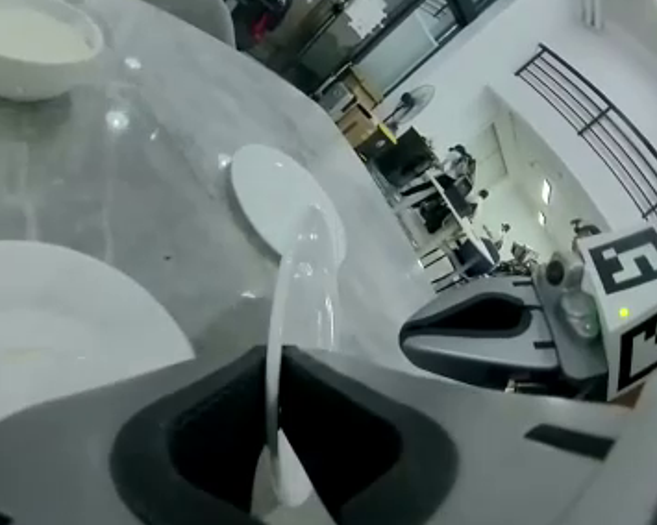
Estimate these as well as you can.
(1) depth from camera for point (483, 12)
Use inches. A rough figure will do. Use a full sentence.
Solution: From the viewpoint of this photo, point (483, 12) is 118 in away.
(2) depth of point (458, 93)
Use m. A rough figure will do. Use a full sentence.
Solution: In this image, the depth of point (458, 93) is roughly 3.94 m.
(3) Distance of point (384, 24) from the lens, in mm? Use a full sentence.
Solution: In this image, the depth of point (384, 24) is roughly 2978 mm.
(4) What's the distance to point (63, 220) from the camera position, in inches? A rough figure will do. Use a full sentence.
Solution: The camera sees point (63, 220) at a depth of 4 in.
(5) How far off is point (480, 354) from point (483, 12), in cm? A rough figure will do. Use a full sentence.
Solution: The Euclidean distance from point (483, 12) to point (480, 354) measures 518 cm.
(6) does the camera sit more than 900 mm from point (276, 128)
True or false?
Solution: False.
